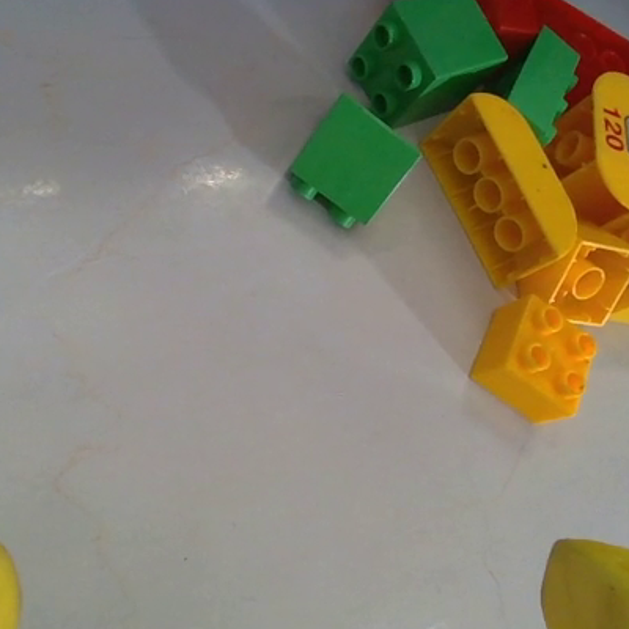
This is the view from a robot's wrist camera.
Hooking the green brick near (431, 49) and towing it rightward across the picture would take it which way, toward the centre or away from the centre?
away from the centre

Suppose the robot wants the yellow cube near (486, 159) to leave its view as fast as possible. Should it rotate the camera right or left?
left

